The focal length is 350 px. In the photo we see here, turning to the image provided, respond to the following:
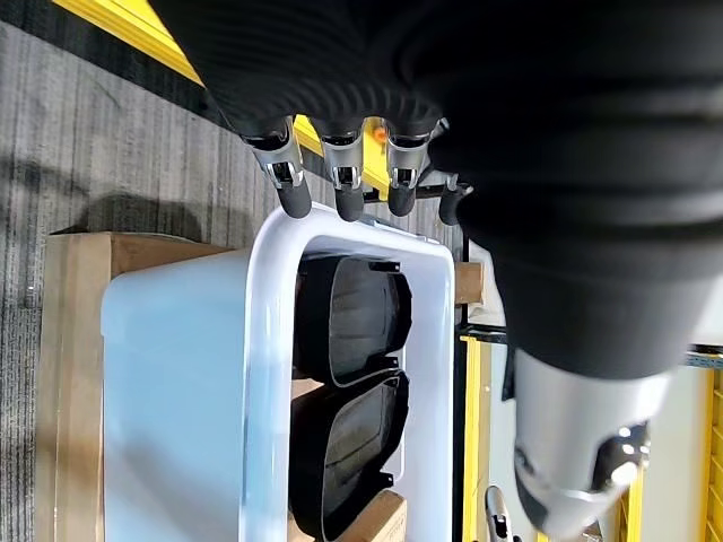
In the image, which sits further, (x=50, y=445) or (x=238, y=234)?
(x=238, y=234)

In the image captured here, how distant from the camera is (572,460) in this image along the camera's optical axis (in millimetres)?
72

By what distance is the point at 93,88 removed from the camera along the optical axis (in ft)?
1.602

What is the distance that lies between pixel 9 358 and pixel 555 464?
592 mm

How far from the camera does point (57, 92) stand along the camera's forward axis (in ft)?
1.489

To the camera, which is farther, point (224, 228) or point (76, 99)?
point (224, 228)

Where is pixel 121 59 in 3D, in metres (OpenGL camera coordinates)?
(-0.364, 0.342, -0.519)

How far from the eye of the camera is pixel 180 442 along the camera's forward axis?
287mm

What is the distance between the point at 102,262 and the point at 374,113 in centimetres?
40.5

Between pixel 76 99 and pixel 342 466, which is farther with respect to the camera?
pixel 76 99

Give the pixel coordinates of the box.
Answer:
(267,373)

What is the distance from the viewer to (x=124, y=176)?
20.68 inches

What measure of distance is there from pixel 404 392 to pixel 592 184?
1.603 ft

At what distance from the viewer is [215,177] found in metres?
0.657

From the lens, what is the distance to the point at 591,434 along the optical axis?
0.224 ft

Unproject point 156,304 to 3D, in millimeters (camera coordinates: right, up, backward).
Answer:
(-186, -11, -309)

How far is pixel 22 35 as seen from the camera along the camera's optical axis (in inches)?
16.49

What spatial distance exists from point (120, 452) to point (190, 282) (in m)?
0.201
